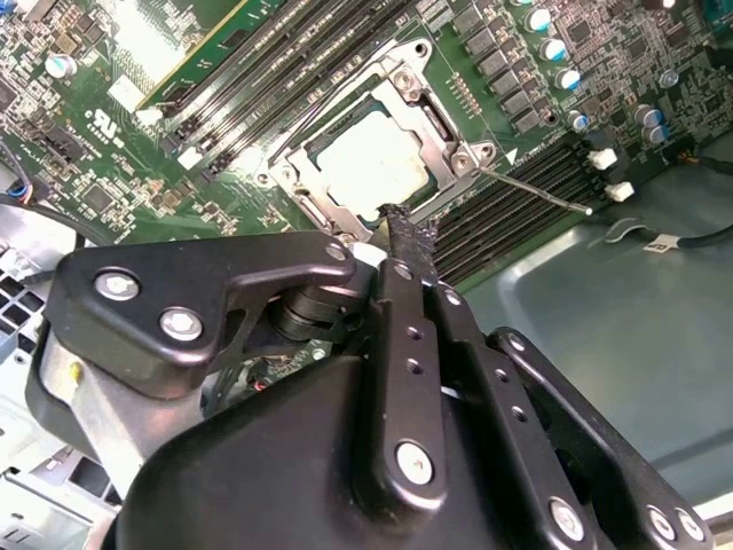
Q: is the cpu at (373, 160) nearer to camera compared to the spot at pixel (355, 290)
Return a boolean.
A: False
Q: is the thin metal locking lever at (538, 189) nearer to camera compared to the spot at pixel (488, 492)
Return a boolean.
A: False
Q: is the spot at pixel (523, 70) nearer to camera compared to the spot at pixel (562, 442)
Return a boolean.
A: False
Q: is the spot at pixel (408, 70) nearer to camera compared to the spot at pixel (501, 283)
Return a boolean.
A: True
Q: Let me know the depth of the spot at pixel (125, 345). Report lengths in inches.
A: 2.7
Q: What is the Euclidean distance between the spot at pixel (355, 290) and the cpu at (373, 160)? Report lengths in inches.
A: 4.5
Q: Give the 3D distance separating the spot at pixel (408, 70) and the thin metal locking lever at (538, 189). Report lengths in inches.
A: 3.4
